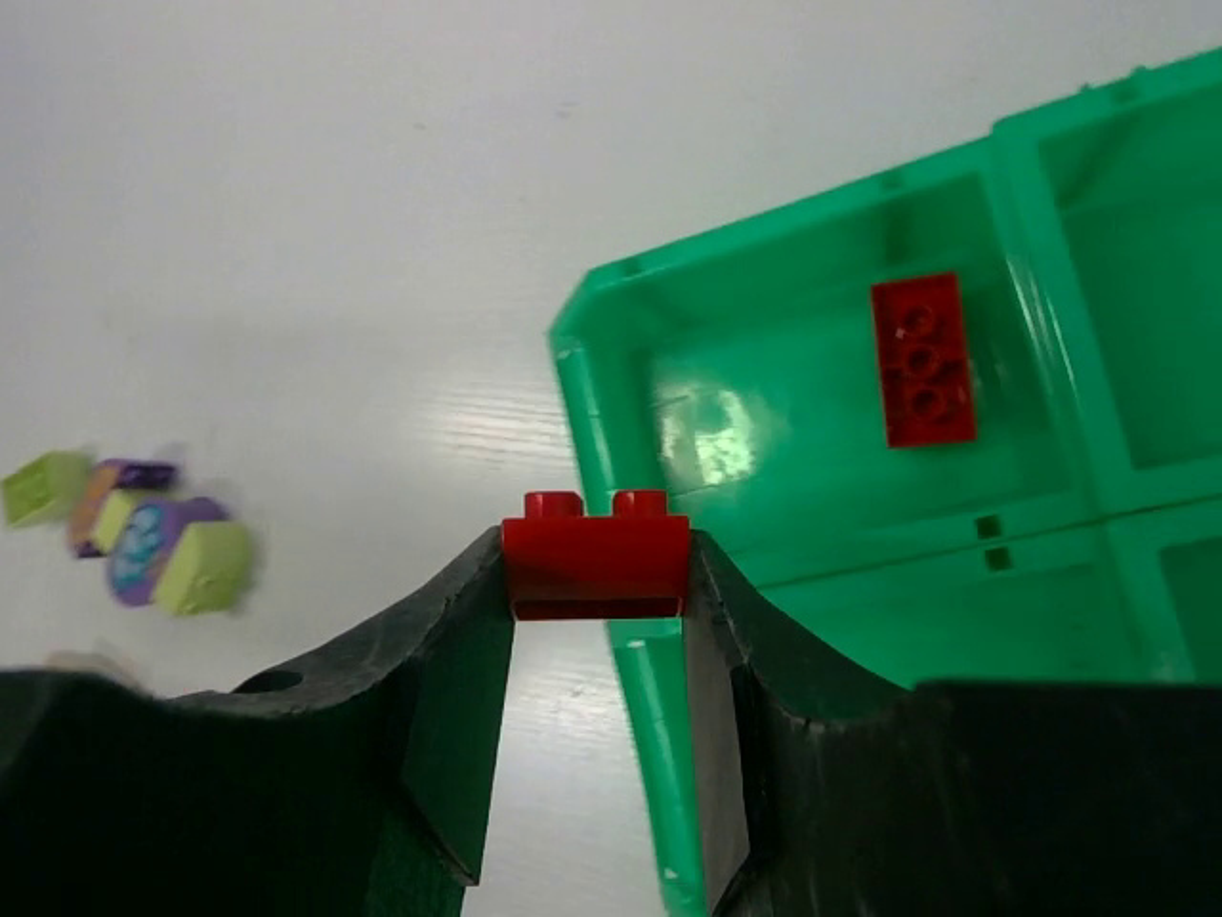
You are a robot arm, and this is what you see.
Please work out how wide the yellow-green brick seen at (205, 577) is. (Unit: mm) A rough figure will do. 40 millimeters
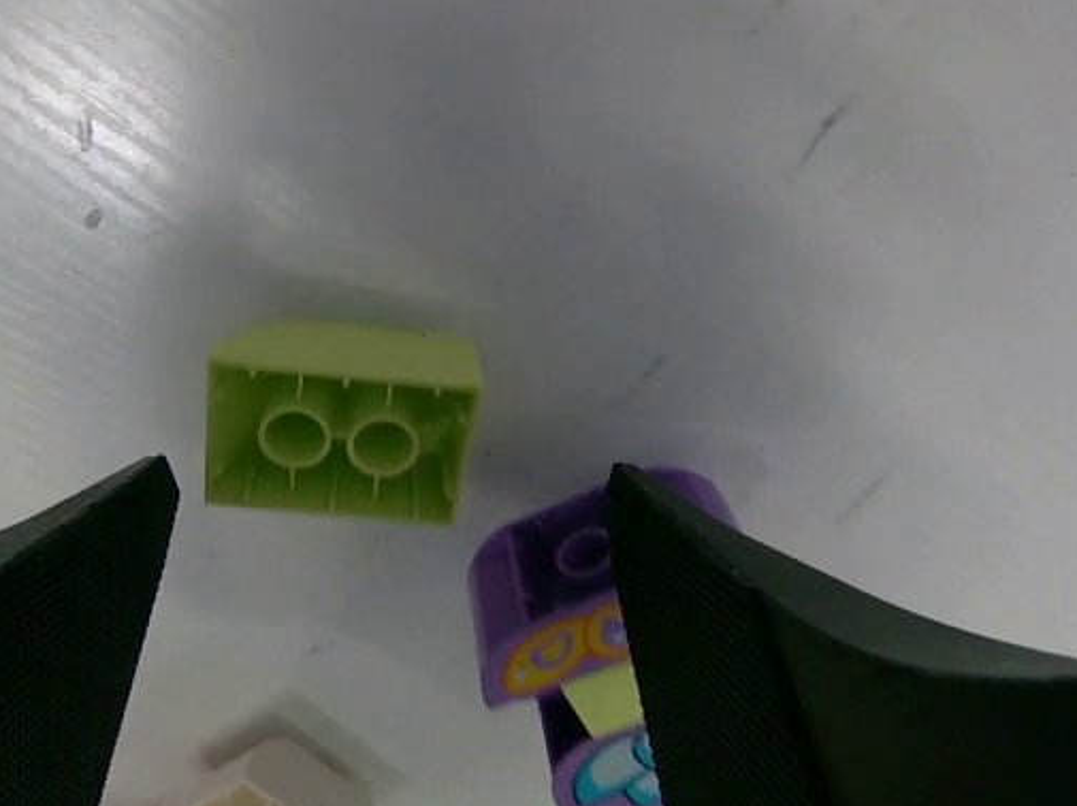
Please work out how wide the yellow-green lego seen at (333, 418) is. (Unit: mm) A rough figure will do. 46 millimeters
